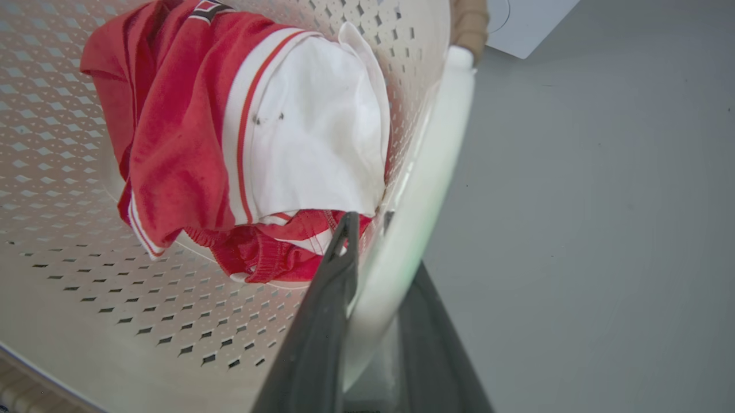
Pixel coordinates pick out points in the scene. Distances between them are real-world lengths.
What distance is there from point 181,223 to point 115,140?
0.122 meters

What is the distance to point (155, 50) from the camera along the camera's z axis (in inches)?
8.15

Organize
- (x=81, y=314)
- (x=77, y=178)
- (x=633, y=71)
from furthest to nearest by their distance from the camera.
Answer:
(x=633, y=71), (x=77, y=178), (x=81, y=314)

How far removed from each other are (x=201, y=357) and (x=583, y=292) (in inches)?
15.17

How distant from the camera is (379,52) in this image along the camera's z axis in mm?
192

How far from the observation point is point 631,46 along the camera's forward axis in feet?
1.281

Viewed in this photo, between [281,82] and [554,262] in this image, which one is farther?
[554,262]

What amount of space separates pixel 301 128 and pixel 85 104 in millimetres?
215

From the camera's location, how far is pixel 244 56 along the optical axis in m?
0.186

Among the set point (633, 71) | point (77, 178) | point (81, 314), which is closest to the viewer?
point (81, 314)

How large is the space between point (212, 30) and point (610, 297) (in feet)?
1.571

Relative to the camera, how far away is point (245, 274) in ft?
0.768

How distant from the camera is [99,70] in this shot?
0.217 metres

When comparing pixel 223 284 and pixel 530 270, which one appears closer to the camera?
pixel 223 284

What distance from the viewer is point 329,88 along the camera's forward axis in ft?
0.629

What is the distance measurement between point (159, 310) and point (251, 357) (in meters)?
0.071

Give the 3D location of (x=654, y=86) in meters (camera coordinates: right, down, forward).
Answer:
(0.422, -0.172, 0.390)

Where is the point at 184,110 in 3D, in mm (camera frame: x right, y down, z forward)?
(-121, -63, 186)

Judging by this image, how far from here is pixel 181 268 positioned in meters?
0.224

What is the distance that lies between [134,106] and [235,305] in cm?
17.0

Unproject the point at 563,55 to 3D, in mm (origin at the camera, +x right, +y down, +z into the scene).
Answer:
(259, -195, 361)

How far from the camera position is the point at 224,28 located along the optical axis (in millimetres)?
196

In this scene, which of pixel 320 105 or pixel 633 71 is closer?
pixel 320 105
